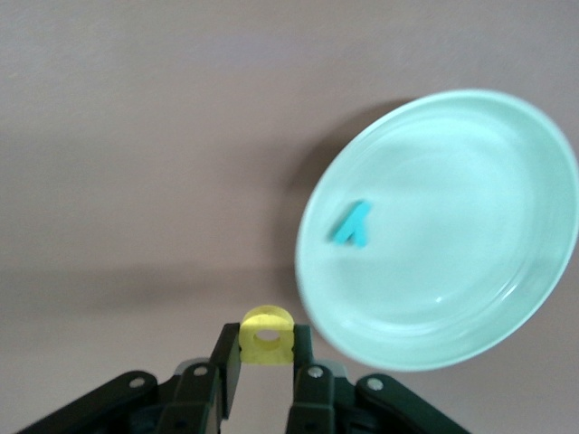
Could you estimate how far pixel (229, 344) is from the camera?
13.9 cm
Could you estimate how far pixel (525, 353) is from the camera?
31.2 cm
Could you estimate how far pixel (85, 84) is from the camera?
19.5 cm
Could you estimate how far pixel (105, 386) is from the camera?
10.8 cm
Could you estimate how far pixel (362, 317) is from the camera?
26.3 cm
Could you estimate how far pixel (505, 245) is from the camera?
26.3 cm
